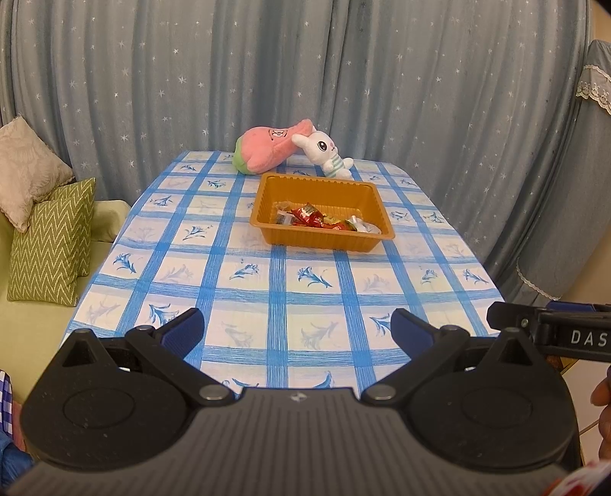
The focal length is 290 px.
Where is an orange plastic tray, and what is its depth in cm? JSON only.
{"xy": [325, 187], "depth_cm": 66.3}
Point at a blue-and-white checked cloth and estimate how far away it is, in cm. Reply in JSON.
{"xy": [290, 282], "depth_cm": 48.0}
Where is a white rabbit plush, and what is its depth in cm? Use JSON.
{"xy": [325, 152], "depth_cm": 73.8}
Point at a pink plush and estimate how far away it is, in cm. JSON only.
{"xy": [267, 151], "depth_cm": 73.4}
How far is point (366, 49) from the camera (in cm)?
75.8
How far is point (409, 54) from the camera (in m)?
0.808
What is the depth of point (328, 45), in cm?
77.1
